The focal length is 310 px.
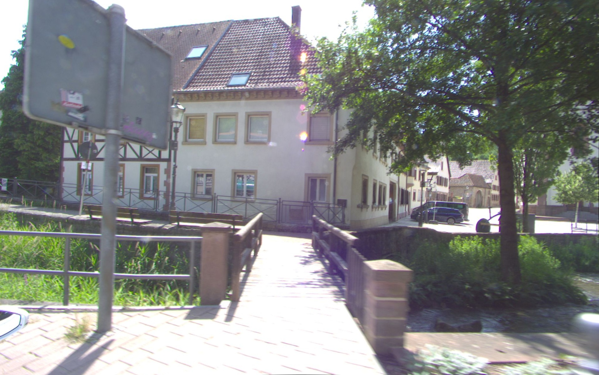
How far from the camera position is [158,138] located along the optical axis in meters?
4.02

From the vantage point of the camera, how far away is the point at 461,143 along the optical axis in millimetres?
14914

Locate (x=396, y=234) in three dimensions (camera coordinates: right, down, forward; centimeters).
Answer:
(430, 178, 1368)

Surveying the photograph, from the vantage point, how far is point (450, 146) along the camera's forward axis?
627 inches

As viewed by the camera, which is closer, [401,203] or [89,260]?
[89,260]

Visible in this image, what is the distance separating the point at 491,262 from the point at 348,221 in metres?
5.87

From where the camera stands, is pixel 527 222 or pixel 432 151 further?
pixel 527 222

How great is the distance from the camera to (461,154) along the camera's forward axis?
1423 centimetres

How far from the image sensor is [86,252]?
28.0ft

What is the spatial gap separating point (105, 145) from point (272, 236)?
26.0 ft

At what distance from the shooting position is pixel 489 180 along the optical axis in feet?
242

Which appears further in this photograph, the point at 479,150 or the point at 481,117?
the point at 479,150

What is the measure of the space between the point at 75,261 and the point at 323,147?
10.5m

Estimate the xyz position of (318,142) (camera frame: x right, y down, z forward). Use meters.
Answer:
(0.88, -2.38, 14.84)

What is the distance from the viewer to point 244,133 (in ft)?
51.7

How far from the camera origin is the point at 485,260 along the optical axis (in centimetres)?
1183

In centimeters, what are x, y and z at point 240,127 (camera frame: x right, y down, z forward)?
(-306, -328, 1580)

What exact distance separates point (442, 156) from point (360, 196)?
458 cm

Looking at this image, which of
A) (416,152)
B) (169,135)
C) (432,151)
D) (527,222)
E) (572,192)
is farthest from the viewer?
(572,192)

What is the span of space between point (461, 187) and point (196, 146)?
67.6m

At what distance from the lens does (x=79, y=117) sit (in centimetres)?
297

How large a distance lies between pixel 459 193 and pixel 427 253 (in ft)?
218

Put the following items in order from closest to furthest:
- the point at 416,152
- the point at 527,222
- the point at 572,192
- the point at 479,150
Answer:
the point at 416,152
the point at 479,150
the point at 527,222
the point at 572,192
